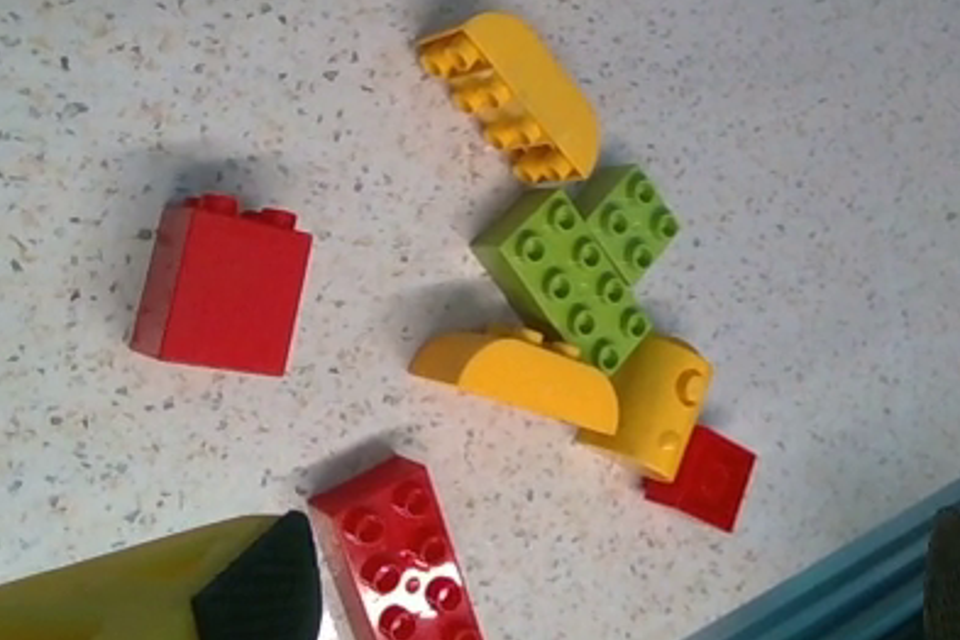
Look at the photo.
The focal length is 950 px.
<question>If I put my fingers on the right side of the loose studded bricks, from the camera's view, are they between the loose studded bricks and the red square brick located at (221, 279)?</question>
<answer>no</answer>
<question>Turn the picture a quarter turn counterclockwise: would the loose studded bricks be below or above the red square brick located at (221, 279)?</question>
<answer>above</answer>
